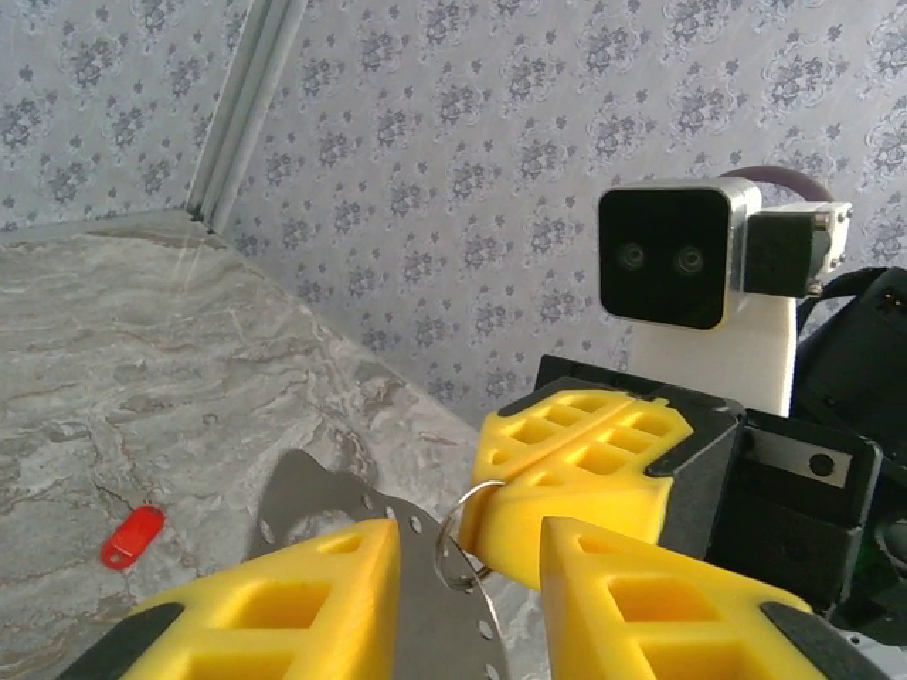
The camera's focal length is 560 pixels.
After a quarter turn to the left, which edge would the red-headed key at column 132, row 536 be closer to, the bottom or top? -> bottom
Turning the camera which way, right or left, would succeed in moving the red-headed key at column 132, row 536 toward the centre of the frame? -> left
